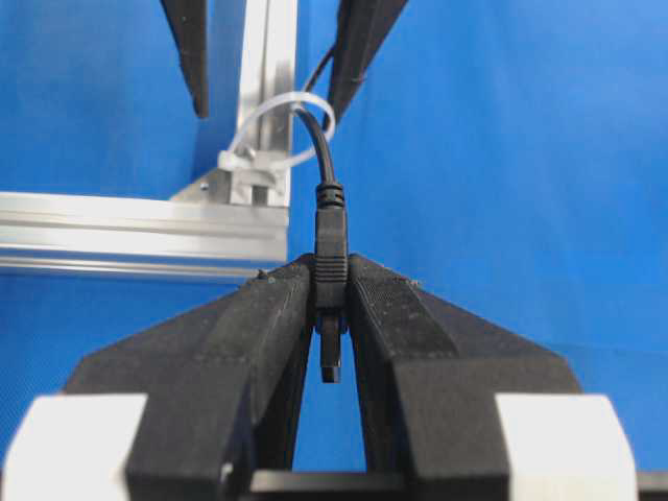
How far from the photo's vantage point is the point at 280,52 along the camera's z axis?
0.38 metres

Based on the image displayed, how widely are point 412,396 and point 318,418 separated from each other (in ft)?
0.79

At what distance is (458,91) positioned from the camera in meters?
0.41

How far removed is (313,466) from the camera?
292 mm

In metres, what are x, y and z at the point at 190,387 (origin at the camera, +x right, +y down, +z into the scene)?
(-0.014, 0.015, 0.070)

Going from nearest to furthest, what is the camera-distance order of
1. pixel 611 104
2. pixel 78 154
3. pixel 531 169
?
pixel 78 154
pixel 531 169
pixel 611 104

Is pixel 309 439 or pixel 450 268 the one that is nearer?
pixel 309 439

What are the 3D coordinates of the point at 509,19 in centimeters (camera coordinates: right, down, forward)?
(12.7, -15.4, 45.1)

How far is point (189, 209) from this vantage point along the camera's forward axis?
1.041ft

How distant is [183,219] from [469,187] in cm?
16.3

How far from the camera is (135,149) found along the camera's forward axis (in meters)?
0.36

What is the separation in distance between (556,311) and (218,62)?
0.24 meters

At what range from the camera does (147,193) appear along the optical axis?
35.1cm

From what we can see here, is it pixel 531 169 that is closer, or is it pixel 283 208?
pixel 283 208

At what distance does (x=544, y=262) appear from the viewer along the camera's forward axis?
35.8 centimetres

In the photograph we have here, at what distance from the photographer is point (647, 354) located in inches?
13.32

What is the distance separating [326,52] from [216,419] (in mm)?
376

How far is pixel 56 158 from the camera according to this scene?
0.35m

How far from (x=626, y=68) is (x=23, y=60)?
0.38 meters

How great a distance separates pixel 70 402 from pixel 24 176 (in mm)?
312

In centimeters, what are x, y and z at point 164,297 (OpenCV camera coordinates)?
(-7.7, 2.5, 32.3)

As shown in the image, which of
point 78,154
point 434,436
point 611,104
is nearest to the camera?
point 434,436

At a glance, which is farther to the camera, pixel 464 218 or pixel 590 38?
pixel 590 38
